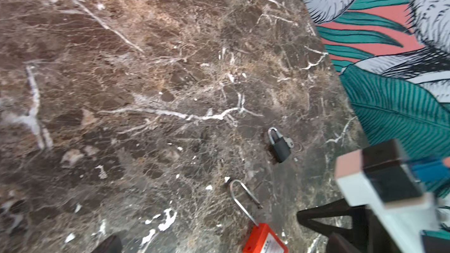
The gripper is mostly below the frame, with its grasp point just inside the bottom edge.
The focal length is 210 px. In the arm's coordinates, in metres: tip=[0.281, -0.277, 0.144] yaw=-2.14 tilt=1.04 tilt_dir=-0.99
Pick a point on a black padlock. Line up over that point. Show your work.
Black padlock: pixel (281, 149)
Spot straight below the gripper: (136, 241)
Offset right in the image ≈ 0.194 m
Offset up in the image ≈ 0.114 m
Image right, in the arm's axes = (cos(yaw), sin(yaw)) = (cos(-2.14), sin(-2.14)) = (-0.539, -0.842)
Image up, in the arm's axes = (-sin(yaw), cos(yaw)) = (0.842, -0.539)
Move = offset right · image right + offset up · image up = 0.194 · (-0.539, -0.842) + 0.114 · (0.842, -0.539) = (-0.009, -0.225) m
Goal = tip + move = (0.281, -0.277) + (-0.009, -0.225) = (0.272, -0.502) m
Length of the move = √((-0.009)² + (-0.225)²) = 0.225 m
Lined up before moving (within 0.02 m)? 0.225 ≥ 0.02, so no
